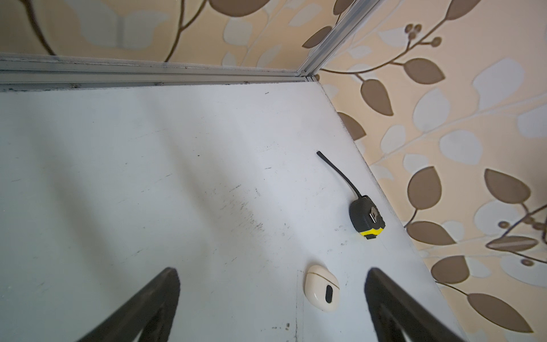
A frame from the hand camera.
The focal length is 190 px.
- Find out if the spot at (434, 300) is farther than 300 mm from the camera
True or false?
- True
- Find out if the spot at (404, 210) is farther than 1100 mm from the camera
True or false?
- False
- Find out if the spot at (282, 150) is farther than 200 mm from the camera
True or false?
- True
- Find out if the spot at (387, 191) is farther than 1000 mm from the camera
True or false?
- False
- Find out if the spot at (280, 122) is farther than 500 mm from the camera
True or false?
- False
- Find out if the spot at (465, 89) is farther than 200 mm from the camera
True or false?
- True
